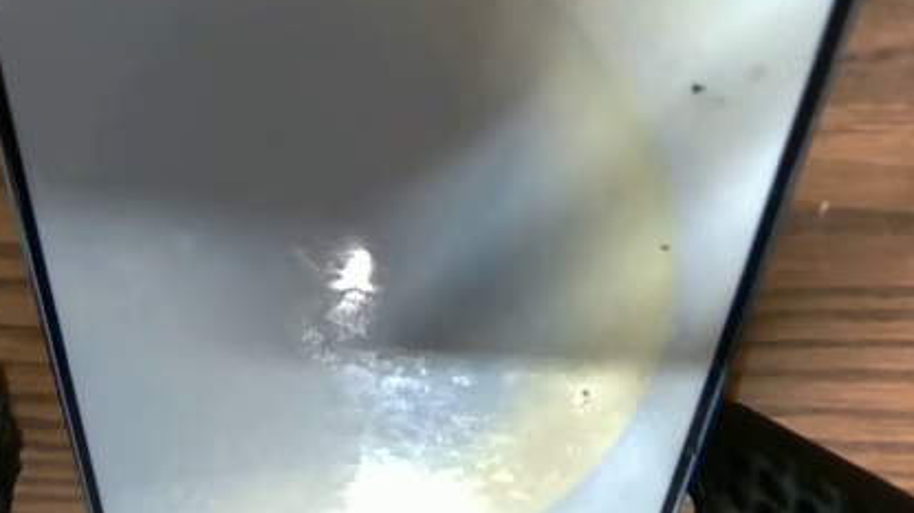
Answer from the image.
Is the phone inside 0.1 m of the manipulator's finger tips?
yes
